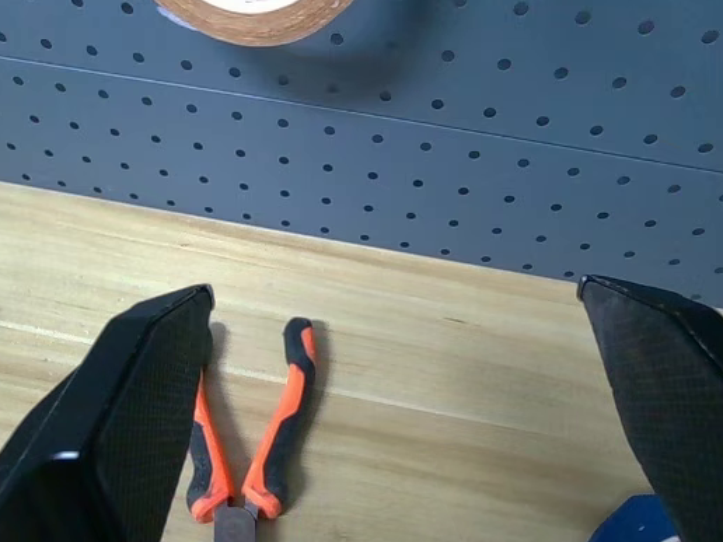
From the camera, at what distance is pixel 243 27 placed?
0.643ft

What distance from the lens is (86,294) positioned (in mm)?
315

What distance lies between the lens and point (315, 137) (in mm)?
295

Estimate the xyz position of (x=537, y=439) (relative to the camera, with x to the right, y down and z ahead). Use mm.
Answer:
(87, 84, 280)

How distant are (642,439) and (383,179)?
240 mm

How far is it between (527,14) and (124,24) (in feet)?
0.622

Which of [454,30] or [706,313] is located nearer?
[706,313]

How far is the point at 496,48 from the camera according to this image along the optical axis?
0.238 metres

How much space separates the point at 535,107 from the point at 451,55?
49 mm

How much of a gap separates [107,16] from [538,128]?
219 millimetres

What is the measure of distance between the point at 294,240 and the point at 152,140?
10.6 centimetres

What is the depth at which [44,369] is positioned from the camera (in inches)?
11.11

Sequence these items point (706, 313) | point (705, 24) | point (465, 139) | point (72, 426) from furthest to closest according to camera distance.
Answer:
point (465, 139) > point (705, 24) > point (706, 313) > point (72, 426)

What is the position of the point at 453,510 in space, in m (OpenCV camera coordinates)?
(0.042, 0.109, 0.255)

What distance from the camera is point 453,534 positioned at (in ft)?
0.817

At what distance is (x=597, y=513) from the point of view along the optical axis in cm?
25.9

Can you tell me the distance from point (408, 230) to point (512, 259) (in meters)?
0.067

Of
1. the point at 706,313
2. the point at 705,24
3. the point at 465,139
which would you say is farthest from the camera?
the point at 465,139

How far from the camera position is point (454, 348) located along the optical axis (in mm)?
312

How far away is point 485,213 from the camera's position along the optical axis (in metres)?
0.319

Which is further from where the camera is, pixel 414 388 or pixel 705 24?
pixel 414 388

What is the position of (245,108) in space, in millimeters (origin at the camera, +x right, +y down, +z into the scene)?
(-62, -87, 288)
